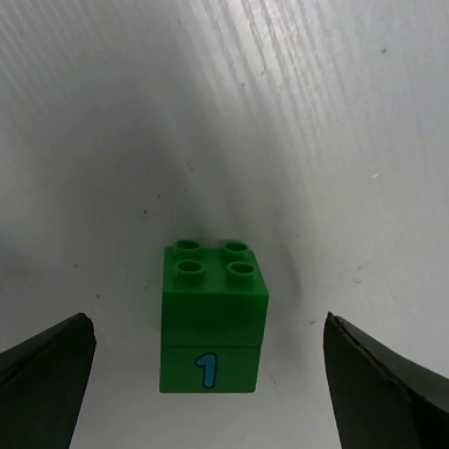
fingertips to the green cube at <209, 318> under 4 cm?

yes

